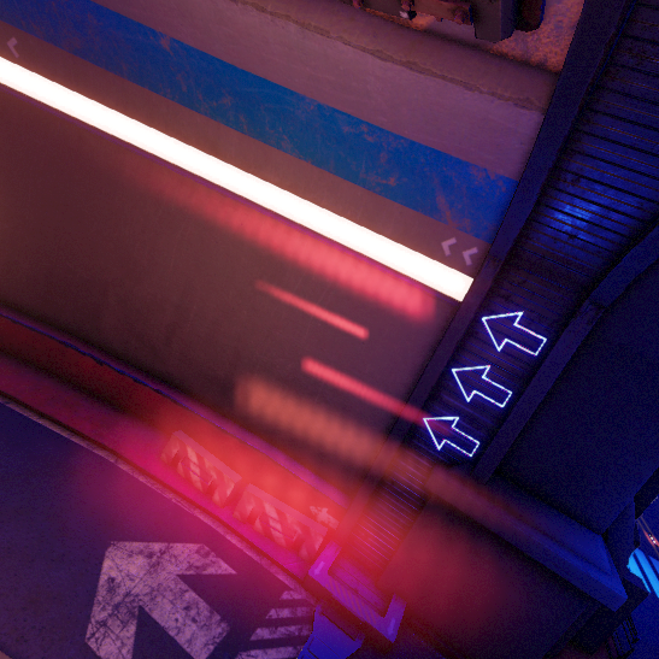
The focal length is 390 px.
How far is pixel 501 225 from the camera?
767 centimetres

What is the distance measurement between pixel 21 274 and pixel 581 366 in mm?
16285

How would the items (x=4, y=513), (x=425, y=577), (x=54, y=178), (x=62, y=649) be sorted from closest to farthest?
(x=62, y=649), (x=4, y=513), (x=425, y=577), (x=54, y=178)

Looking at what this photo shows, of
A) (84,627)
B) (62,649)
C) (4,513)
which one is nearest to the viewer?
(62,649)

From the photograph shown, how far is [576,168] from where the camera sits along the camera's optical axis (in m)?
6.14

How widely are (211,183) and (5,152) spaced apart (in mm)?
6321

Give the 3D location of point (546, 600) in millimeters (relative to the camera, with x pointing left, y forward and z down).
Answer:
(-4919, 8318, 6151)

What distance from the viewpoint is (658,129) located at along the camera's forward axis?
4.93 m

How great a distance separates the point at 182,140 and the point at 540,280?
32.0ft

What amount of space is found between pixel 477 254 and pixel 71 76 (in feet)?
38.1

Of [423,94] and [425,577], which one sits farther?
[425,577]

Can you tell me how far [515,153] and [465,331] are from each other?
12.2 ft

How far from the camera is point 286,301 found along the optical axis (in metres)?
11.2

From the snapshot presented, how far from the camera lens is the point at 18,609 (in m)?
6.86

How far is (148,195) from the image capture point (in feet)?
38.3

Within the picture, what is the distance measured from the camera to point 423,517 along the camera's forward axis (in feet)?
30.7

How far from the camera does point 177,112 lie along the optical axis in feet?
34.2

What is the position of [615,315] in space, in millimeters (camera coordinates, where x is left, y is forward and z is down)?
(-5745, 7611, -276)

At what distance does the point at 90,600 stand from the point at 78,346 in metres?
7.89

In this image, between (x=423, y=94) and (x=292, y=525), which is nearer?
(x=423, y=94)

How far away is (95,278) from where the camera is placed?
1256 cm

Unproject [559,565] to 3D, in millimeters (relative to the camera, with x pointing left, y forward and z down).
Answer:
(-4944, 7906, 5078)
